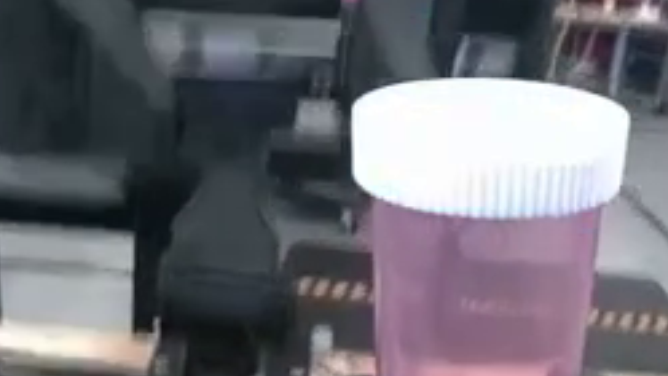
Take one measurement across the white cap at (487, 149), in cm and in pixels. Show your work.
Physical span ~ 2.7 cm
Edge pixels: (352, 149), (626, 149)
Apparent span = 626 - 352 = 274 px
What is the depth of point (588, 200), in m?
0.081
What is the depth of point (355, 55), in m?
0.228
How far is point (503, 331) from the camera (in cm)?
8.6
